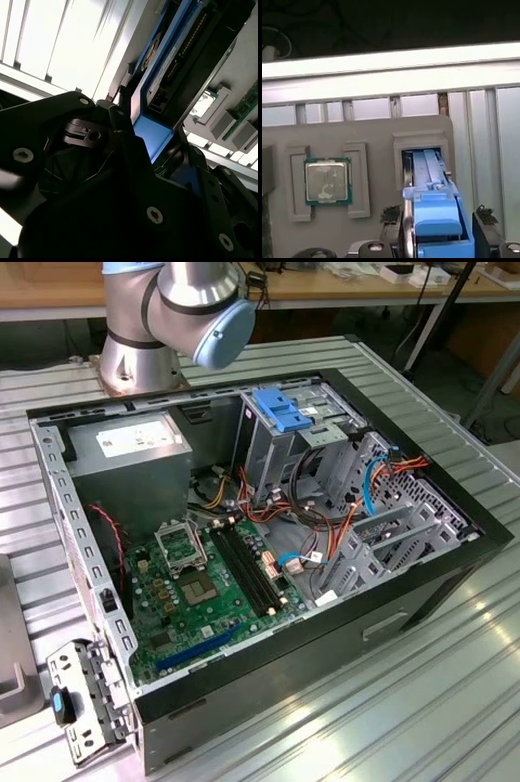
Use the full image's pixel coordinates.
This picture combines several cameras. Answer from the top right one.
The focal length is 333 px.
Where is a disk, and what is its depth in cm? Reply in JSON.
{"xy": [429, 169], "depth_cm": 18.9}
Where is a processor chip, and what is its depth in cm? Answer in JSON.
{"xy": [326, 182], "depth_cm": 25.6}
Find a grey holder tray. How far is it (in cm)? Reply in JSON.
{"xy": [371, 141], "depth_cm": 26.7}
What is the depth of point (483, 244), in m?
0.12
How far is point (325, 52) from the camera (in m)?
1.10
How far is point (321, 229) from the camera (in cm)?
27.0
